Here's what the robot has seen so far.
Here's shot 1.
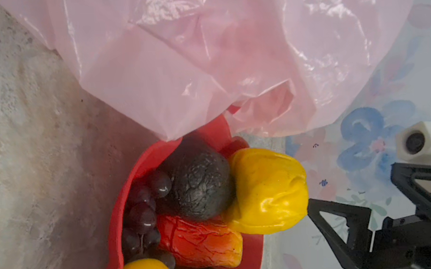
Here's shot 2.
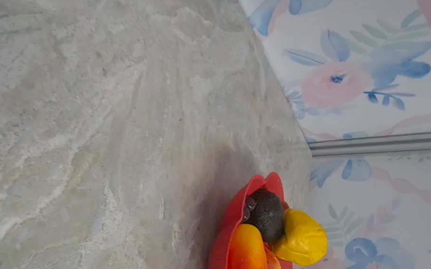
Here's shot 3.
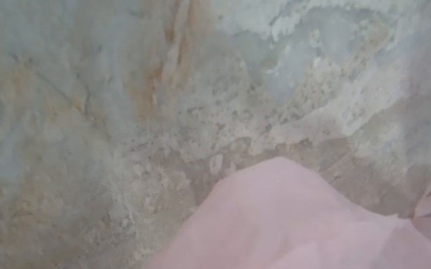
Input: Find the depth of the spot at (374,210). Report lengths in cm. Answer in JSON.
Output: {"estimate_cm": 18.4}
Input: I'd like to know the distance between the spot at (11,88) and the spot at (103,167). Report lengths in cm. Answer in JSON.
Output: {"estimate_cm": 2.9}
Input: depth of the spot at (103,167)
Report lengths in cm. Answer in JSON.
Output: {"estimate_cm": 8.1}
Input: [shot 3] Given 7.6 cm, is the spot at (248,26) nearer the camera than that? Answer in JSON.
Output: {"estimate": false}
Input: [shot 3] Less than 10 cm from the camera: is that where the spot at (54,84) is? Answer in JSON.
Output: {"estimate": true}
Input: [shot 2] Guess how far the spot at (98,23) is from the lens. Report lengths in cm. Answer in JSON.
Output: {"estimate_cm": 26.0}
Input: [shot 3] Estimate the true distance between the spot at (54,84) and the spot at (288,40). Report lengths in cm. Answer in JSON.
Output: {"estimate_cm": 7.4}
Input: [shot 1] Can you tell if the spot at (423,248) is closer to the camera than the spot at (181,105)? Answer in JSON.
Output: {"estimate": false}
